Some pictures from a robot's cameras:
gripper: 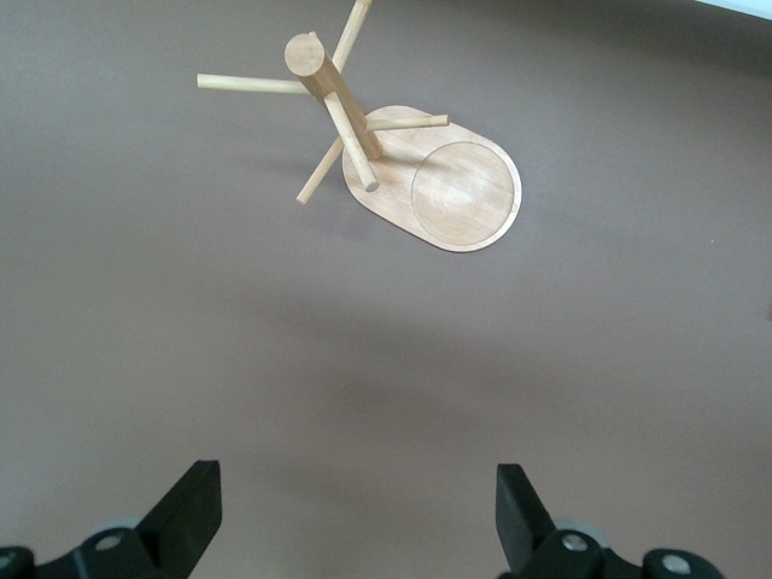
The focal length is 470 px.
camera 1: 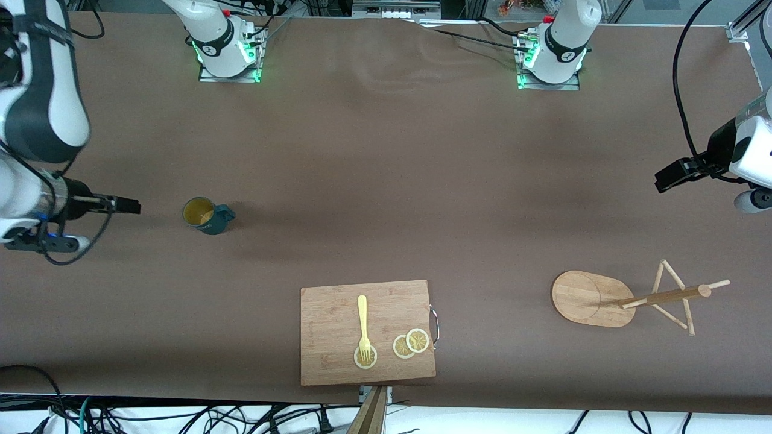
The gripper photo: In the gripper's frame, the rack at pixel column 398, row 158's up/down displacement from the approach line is 188 millimeters up.
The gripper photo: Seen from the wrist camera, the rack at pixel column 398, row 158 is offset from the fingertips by 20 millimeters to the right.
